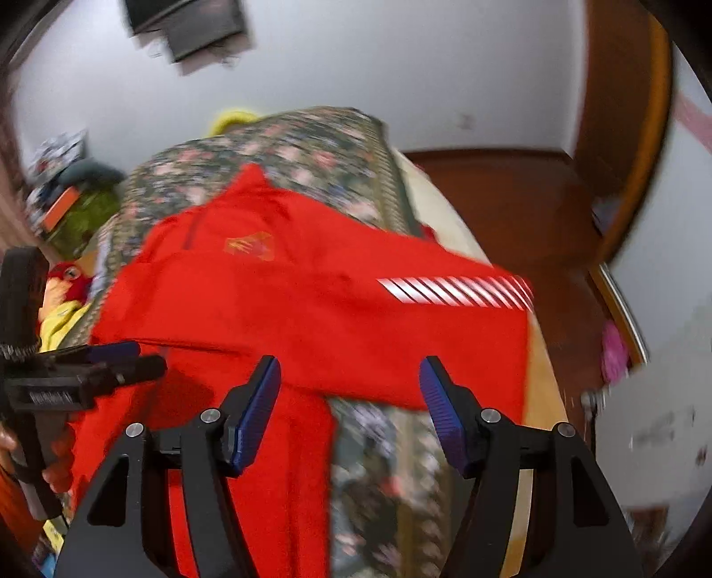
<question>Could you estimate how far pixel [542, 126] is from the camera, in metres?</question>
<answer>1.195m</answer>
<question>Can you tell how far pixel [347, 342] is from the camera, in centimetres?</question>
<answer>24.8cm</answer>
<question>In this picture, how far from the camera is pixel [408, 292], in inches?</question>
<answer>10.4in</answer>
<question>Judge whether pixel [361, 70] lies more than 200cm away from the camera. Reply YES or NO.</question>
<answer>NO</answer>
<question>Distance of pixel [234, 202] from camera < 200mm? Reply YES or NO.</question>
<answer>NO</answer>
